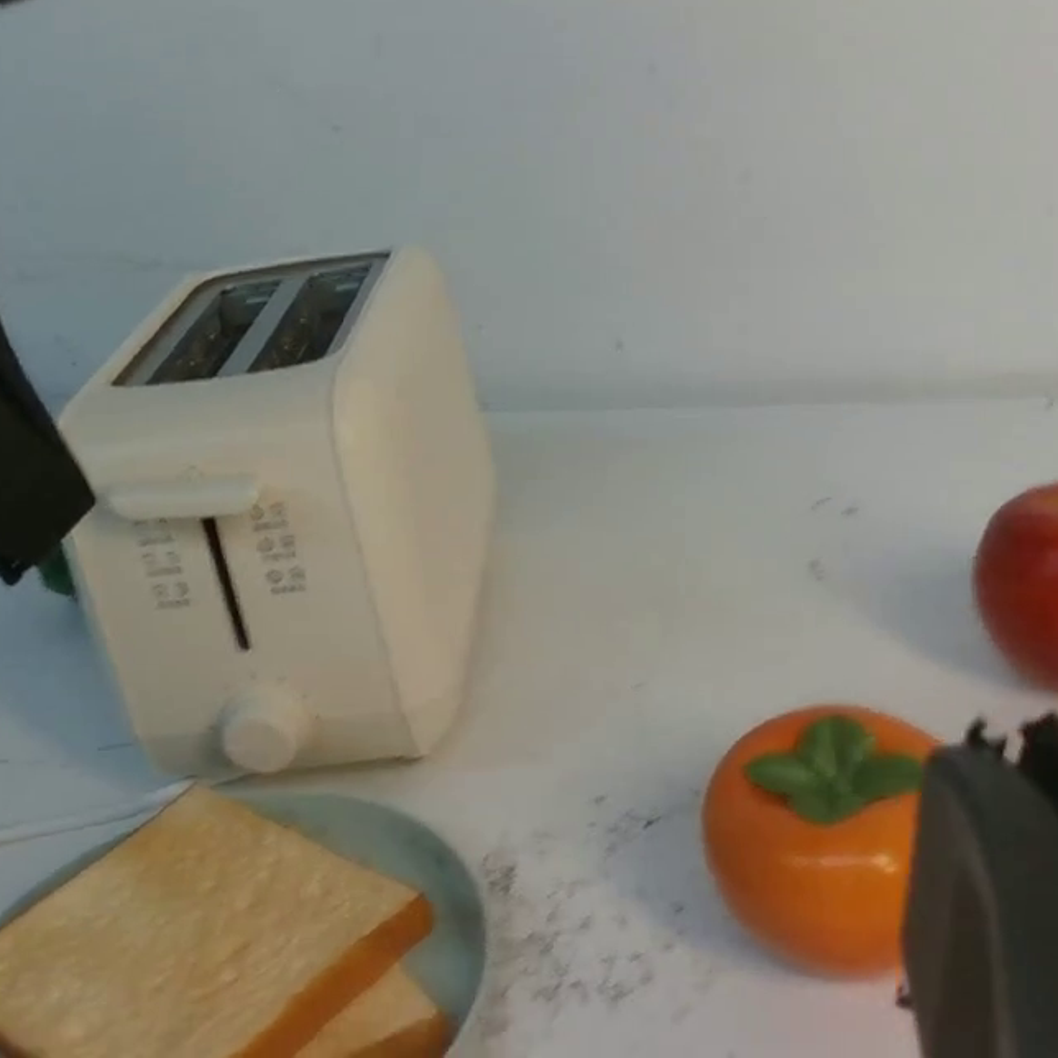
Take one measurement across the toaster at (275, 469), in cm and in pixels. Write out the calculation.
True size ≈ 22.3 cm
Opposite edges: (251, 268), (311, 766)
Size in pixels = sqrt((311 - 251)^2 + (766 - 268)^2) = 502 px
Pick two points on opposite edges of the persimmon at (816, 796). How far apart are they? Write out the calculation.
True size ≈ 8.0 cm
Opposite edges: (788, 961), (832, 705)
Size in pixels = sqrt((832 - 788)^2 + (961 - 705)^2) = 260 px
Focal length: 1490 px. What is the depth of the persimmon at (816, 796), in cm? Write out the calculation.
Depth = focal length * true size / size in pixels = 1490 * 8.0 / 260 = 45.8 cm
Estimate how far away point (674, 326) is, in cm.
89.8
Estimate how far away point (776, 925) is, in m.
0.445
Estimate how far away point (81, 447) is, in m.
0.517
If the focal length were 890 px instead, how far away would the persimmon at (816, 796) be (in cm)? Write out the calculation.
Depth = focal length * true size / size in pixels = 890 * 8.0 / 260 = 27.4 cm
